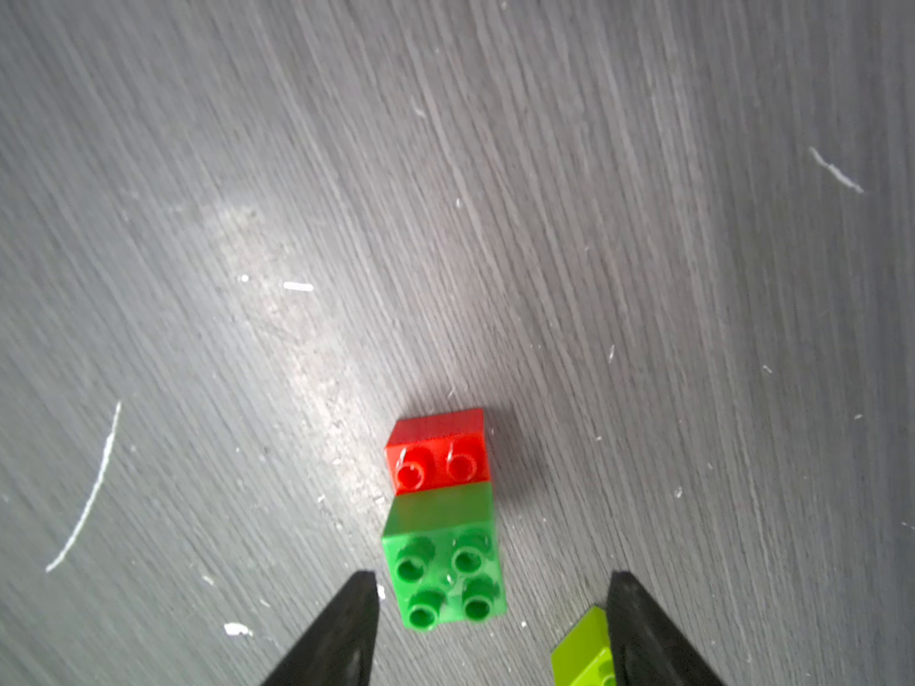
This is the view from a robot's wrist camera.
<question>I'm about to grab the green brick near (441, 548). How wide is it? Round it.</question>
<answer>0.03 m</answer>
